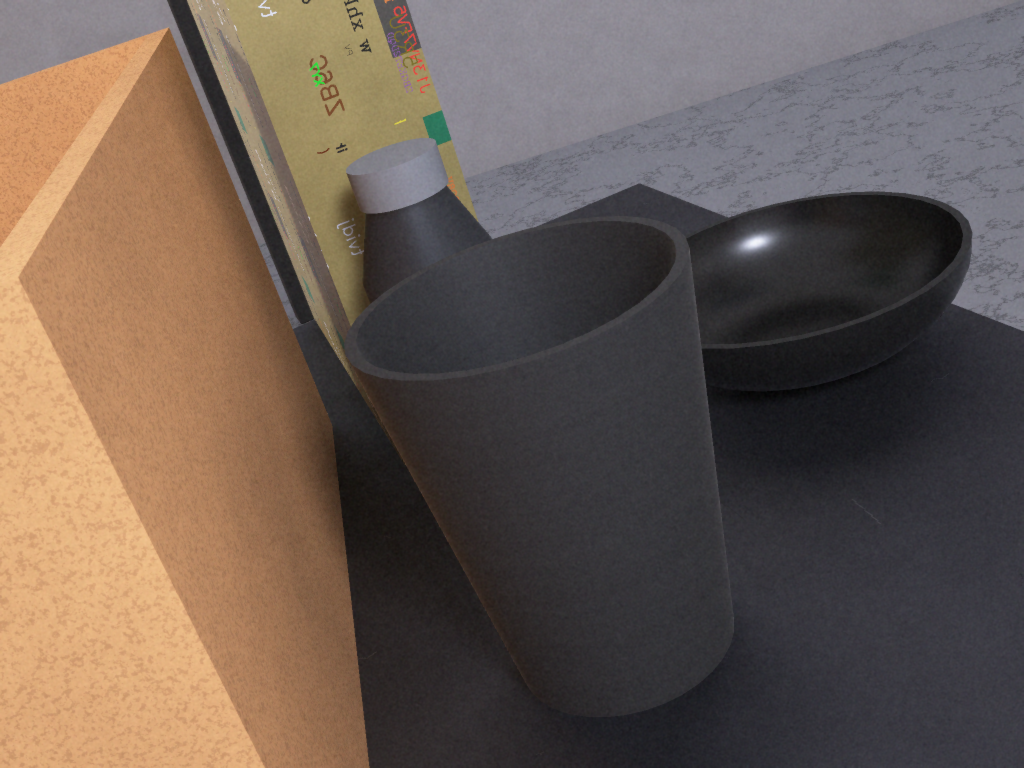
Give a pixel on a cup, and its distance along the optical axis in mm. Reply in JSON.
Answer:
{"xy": [565, 451], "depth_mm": 273}

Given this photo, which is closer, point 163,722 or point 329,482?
point 163,722

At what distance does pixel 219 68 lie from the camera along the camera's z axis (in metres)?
0.557

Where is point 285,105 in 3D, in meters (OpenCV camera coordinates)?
(-0.075, -0.092, 0.416)

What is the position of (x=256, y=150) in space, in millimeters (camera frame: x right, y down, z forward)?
(-111, -101, 545)

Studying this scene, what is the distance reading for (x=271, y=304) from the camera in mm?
467

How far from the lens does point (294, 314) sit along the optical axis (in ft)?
10.861

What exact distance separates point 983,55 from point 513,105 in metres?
1.374

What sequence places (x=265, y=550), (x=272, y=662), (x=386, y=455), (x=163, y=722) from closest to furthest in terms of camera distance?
(x=163, y=722) → (x=272, y=662) → (x=265, y=550) → (x=386, y=455)

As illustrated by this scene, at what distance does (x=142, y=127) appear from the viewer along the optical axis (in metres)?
0.329

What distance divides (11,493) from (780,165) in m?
3.169

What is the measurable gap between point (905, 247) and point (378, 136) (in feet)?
0.658

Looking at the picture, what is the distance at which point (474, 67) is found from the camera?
385.2cm

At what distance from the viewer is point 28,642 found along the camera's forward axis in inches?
8.11

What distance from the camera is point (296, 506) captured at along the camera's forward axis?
0.360m

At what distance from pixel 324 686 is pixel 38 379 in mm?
141

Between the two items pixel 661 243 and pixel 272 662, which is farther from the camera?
pixel 661 243

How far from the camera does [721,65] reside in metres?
3.913
